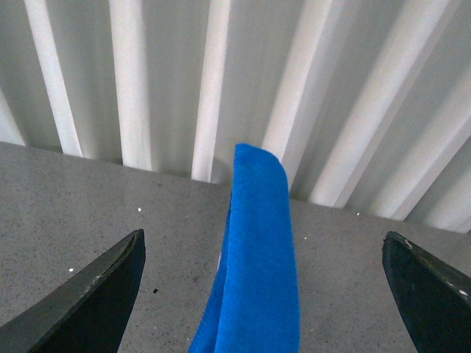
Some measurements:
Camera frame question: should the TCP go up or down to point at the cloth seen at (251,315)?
Direction: down.
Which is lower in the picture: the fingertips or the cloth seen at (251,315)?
In the picture, the cloth seen at (251,315) appears lower than the fingertips.
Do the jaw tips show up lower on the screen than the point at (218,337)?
No.
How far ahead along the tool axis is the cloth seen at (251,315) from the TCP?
Around 0.102 metres forward.
